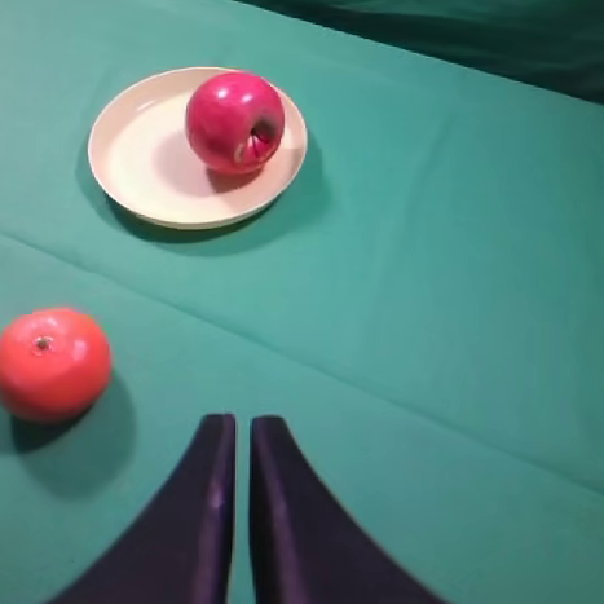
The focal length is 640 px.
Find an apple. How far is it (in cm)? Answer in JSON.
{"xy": [233, 122], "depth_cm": 47.7}
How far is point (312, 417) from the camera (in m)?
0.430
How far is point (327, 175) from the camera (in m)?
0.548
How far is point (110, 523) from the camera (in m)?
0.394
